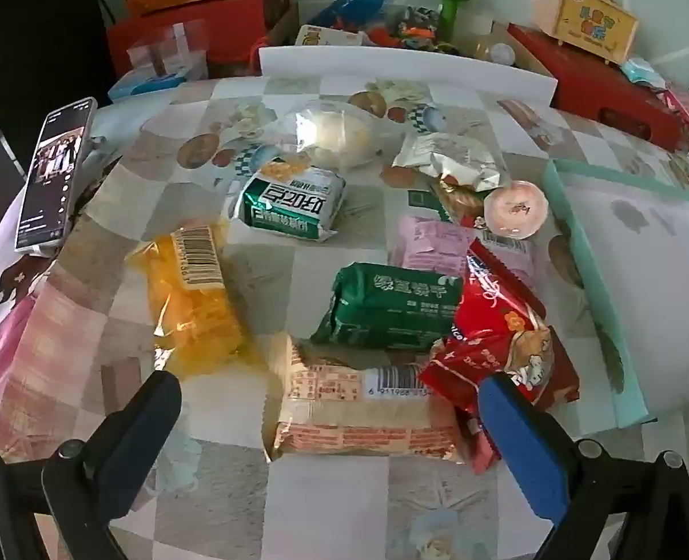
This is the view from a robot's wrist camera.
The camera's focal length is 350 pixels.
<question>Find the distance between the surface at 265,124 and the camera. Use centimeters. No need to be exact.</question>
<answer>32</answer>
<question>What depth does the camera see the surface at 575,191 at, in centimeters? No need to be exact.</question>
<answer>28</answer>
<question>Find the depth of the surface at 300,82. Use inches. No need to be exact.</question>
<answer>14</answer>
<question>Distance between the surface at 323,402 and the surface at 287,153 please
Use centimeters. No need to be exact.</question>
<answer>20</answer>
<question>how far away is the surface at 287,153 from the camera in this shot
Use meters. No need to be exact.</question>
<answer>0.27</answer>
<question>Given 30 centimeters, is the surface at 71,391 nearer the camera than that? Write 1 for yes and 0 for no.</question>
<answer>1</answer>
